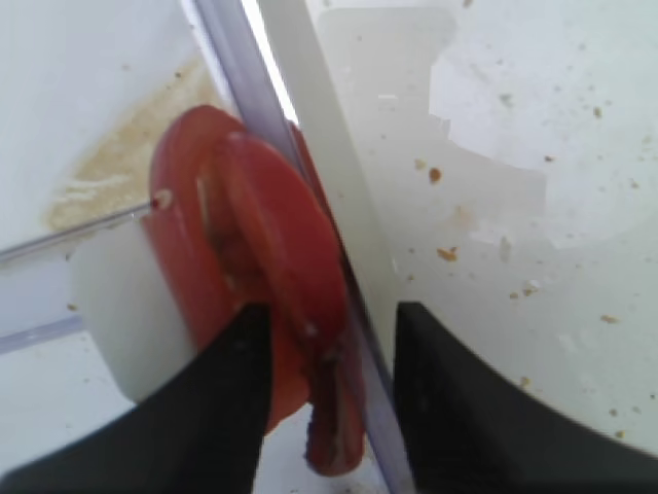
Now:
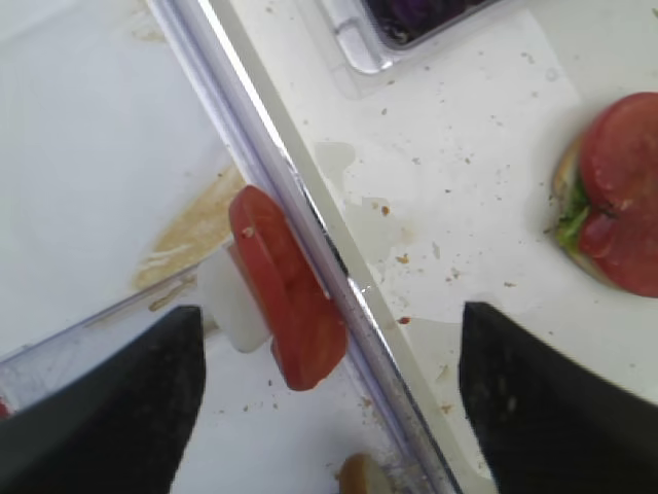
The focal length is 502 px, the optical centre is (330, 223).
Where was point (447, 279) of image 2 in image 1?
[513, 295]
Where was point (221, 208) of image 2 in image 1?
hidden
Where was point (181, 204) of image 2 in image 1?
[116, 113]
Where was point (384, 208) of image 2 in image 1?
[433, 171]
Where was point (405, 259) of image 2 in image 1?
[452, 255]
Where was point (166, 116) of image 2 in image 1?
out of view
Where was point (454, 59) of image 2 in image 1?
out of view
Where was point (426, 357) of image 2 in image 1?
hidden
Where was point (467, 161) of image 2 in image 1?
[596, 112]
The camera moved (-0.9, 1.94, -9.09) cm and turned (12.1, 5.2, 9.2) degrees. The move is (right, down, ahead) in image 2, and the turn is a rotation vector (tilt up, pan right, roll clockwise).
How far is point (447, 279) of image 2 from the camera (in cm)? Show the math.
Match in image 1: (513, 295)
Lens distortion: small
Corrected for the turn = (513, 295) rotated by (-12.1, -5.2, -9.2) degrees = (488, 376)
Disparity in y = 376 - 279 = 97 px
Pixels from centre = 376 - 223 = 153 px
Depth = (focal length · move down - pixels from centre · move ahead) / disparity = (502 · 1.94 - 153 · (-9.09)) / 97 = (973.88 - (-1390.77)) / 97 = 2364.65 / 97 = 24.4 cm
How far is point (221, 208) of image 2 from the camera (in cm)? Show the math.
Match in image 1: hidden, so can't triangulate
Depth ≈ 23.9 cm
